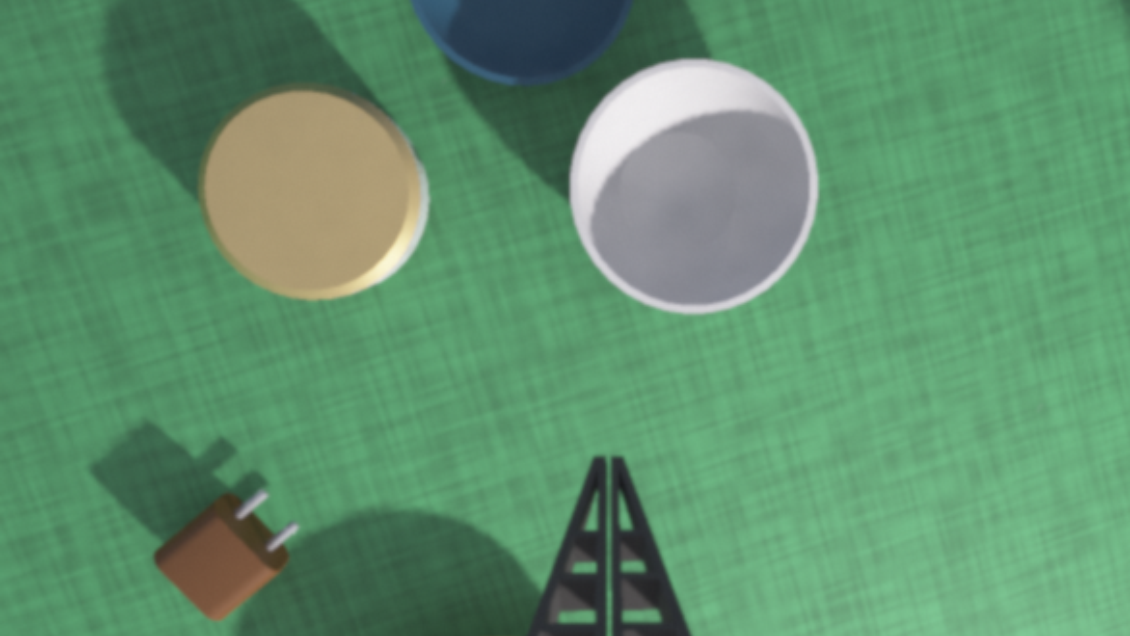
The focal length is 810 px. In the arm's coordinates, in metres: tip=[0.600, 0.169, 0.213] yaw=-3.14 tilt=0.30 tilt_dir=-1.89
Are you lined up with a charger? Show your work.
Charger: pixel (224, 556)
Spot straight below the gripper: (565, 337)
Offset right in the picture ≈ -0.144 m
Offset up in the picture ≈ -0.085 m
Picture right, in the arm's axes = (cos(yaw), sin(yaw)) = (cos(-3.14), sin(-3.14)) = (-1.000, -0.002)
Picture up, in the arm's axes = (-sin(yaw), cos(yaw)) = (0.002, -1.000)
Move = offset right * picture right + offset up * picture up = -0.144 * (-1.000, -0.002) + (-0.085) * (0.002, -1.000) = (0.144, 0.085) m
Target = tip + move = (0.600, 0.169) + (0.144, 0.085) = (0.744, 0.254) m
Distance to move = sqrt(0.144^2 + 0.085^2) = 0.167 m
Lined up (within 0.02 m)? 0.167 >= 0.02, so no
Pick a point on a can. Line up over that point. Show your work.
Can: pixel (313, 191)
Spot straight below the gripper: (565, 337)
Offset right in the picture ≈ -0.099 m
Offset up in the picture ≈ 0.064 m
Picture right, in the arm's axes = (cos(yaw), sin(yaw)) = (cos(-3.14), sin(-3.14)) = (-1.000, -0.002)
Picture up, in the arm's axes = (-sin(yaw), cos(yaw)) = (0.002, -1.000)
Move = offset right * picture right + offset up * picture up = -0.099 * (-1.000, -0.002) + 0.064 * (0.002, -1.000) = (0.099, -0.064) m
Target = tip + move = (0.600, 0.169) + (0.099, -0.064) = (0.699, 0.105) m
Distance to move = sqrt(0.099^2 + (-0.064)^2) = 0.118 m
Already lined up (within 0.02 m)? 0.118 >= 0.02, so no
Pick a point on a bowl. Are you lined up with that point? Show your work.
Bowl: pixel (693, 185)
Spot straight below the gripper: (565, 337)
Offset right in the picture ≈ 0.058 m
Offset up in the picture ≈ 0.068 m
Picture right, in the arm's axes = (cos(yaw), sin(yaw)) = (cos(-3.14), sin(-3.14)) = (-1.000, -0.002)
Picture up, in the arm's axes = (-sin(yaw), cos(yaw)) = (0.002, -1.000)
Move = offset right * picture right + offset up * picture up = 0.058 * (-1.000, -0.002) + 0.068 * (0.002, -1.000) = (-0.058, -0.068) m
Target = tip + move = (0.600, 0.169) + (-0.058, -0.068) = (0.542, 0.101) m
Distance to move = sqrt((-0.058)^2 + (-0.068)^2) = 0.089 m
Lined up (within 0.02 m)? 0.089 >= 0.02, so no
